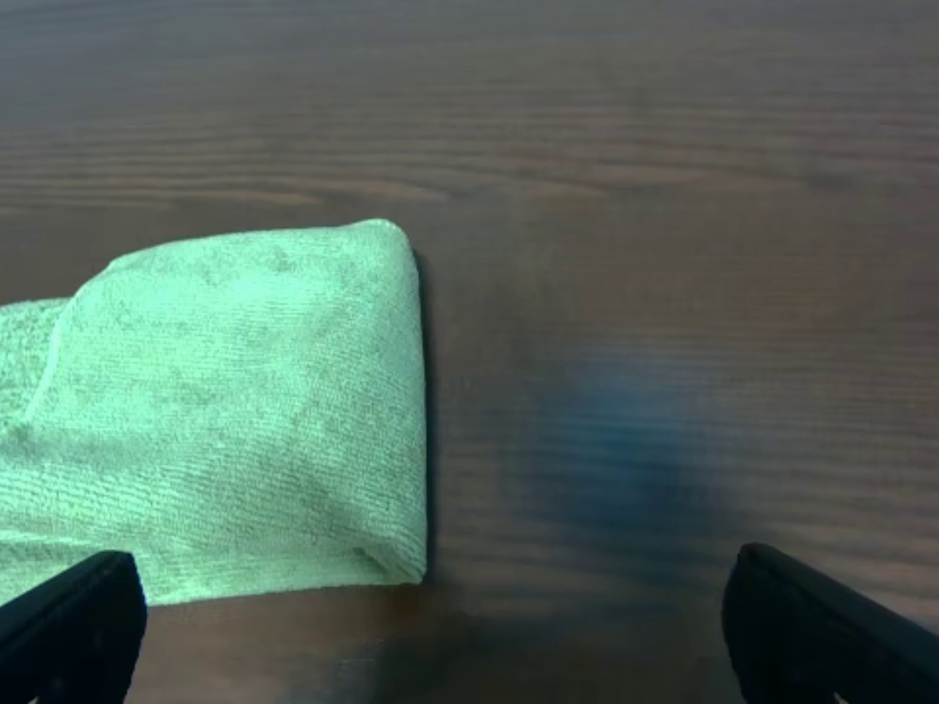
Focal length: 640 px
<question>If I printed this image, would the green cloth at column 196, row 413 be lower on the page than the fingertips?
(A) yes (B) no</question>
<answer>B</answer>
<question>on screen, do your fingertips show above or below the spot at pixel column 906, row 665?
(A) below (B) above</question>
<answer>B</answer>
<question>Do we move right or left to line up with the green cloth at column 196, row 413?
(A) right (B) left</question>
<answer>B</answer>
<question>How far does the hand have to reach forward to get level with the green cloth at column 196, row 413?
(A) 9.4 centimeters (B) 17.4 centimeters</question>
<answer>A</answer>
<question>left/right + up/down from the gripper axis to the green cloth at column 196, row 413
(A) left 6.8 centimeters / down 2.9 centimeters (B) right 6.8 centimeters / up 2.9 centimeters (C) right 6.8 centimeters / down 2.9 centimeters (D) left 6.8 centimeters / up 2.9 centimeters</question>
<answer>A</answer>
